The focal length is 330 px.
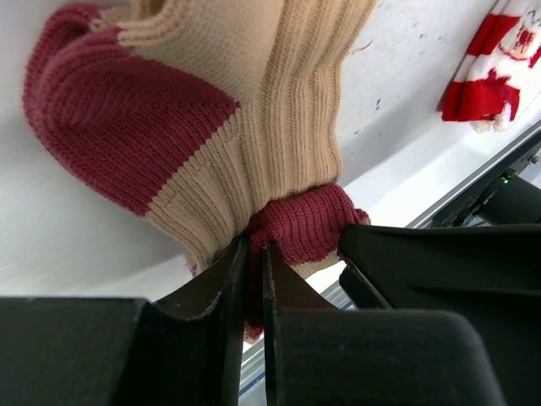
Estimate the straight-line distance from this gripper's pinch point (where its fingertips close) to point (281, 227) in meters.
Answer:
0.019

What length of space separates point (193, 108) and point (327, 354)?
79 mm

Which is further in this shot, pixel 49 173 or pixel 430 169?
pixel 430 169

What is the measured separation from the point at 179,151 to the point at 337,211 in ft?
0.249

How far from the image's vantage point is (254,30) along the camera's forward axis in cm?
8.4

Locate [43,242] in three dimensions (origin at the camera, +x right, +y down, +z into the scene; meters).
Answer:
(-0.068, 0.011, 0.099)

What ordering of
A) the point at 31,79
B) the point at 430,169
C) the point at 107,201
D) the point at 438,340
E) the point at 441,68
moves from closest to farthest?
the point at 438,340
the point at 31,79
the point at 107,201
the point at 441,68
the point at 430,169

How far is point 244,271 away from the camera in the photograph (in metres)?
0.101

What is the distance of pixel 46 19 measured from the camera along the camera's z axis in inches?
2.63

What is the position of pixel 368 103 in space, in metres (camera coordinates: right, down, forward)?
(0.047, -0.048, 0.154)

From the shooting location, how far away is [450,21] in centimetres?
15.2

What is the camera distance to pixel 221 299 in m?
0.078

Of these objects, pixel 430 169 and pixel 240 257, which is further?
pixel 430 169

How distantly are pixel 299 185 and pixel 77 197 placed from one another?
0.082 meters

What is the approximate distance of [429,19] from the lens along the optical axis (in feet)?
0.465

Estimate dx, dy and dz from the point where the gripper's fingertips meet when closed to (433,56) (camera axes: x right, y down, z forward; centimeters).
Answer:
(8.7, -9.1, 1.2)

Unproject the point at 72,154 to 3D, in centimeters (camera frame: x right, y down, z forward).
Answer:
(-4.9, -1.3, 8.1)

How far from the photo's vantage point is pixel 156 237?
126 millimetres

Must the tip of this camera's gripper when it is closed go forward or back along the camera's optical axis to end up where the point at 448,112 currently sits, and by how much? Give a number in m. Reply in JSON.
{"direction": "forward", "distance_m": 0.045}

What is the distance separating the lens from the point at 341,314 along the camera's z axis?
0.112 feet

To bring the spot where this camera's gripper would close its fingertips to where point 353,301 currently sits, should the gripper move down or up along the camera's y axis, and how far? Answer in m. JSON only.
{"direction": "down", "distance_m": 0.030}

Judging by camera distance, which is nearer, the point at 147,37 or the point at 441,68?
the point at 147,37

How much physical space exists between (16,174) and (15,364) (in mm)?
69

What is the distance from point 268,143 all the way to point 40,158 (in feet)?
0.225

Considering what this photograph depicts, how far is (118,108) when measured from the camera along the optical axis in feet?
0.268

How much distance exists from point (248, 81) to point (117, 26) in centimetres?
3.7

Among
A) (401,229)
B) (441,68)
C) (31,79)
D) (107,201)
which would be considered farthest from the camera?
(441,68)
